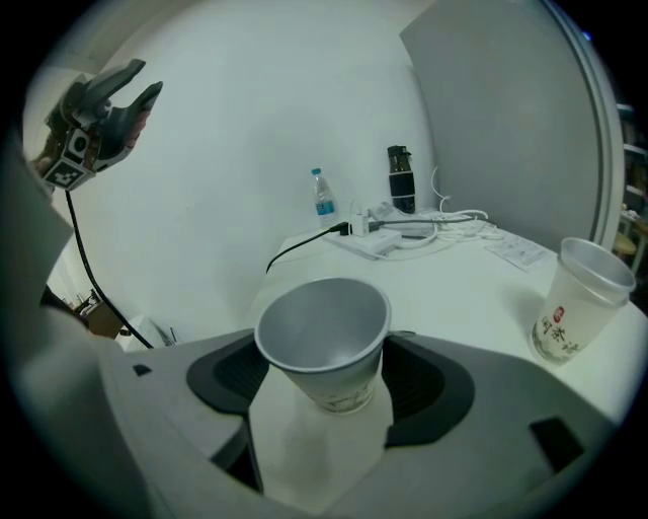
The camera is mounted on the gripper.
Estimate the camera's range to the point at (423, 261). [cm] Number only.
25.1
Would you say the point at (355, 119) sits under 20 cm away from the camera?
no
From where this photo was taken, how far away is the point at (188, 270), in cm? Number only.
63.6
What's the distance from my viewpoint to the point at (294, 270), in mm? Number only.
344
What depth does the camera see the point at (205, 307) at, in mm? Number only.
735
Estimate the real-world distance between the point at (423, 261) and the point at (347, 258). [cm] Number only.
15.4
